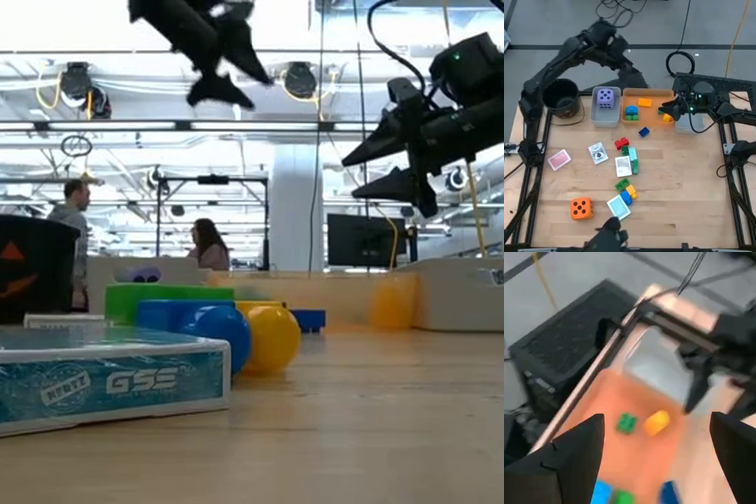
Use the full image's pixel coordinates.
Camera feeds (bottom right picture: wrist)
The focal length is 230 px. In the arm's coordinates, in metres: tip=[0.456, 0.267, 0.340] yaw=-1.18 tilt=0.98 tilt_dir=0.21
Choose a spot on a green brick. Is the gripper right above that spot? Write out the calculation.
Green brick: pixel (626, 422)
Where the gripper would land: (591, 502)
Gap right in the image: about 0.049 m
Gap up in the image: about 0.137 m
Image right, in the arm's axes = (cos(yaw), sin(yaw)) = (cos(-1.18), sin(-1.18)) = (0.381, -0.925)
Image up, in the arm's axes = (-sin(yaw), cos(yaw)) = (0.925, 0.381)
Move = gap right * image right + gap up * image up = 0.049 * (0.381, -0.925) + 0.137 * (0.925, 0.381) = (0.145, 0.007) m
Goal = tip + move = (0.456, 0.267) + (0.145, 0.007) = (0.601, 0.274) m
Length of the move = sqrt(0.145^2 + 0.007^2) = 0.145 m
Lined up (within 0.02 m)? 0.145 >= 0.02, so no
